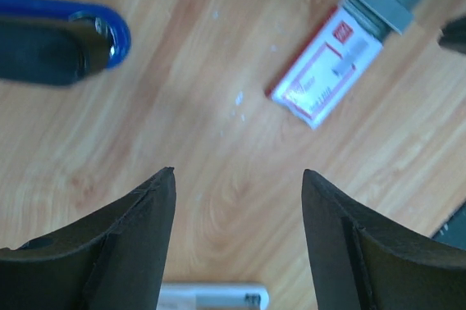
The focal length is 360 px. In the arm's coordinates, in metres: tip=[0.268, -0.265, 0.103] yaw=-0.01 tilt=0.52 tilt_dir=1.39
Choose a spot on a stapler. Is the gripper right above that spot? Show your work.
Stapler: pixel (15, 38)
Spot straight below the gripper: (224, 108)
Gap right in the image ≈ -0.091 m
Gap up in the image ≈ 0.052 m
Image right, in the arm's axes = (cos(yaw), sin(yaw)) = (cos(-0.01), sin(-0.01)) = (1.000, -0.010)
Image up, in the arm's axes = (-sin(yaw), cos(yaw)) = (0.010, 1.000)
Move = gap right × image right + gap up × image up = -0.091 × (1.000, -0.010) + 0.052 × (0.010, 1.000) = (-0.090, 0.053) m
Target = tip + move = (0.268, -0.265) + (-0.090, 0.053) = (0.178, -0.212) m
Length of the move = √((-0.090)² + 0.053²) = 0.104 m
Lined up (within 0.02 m)? 0.104 ≥ 0.02, so no
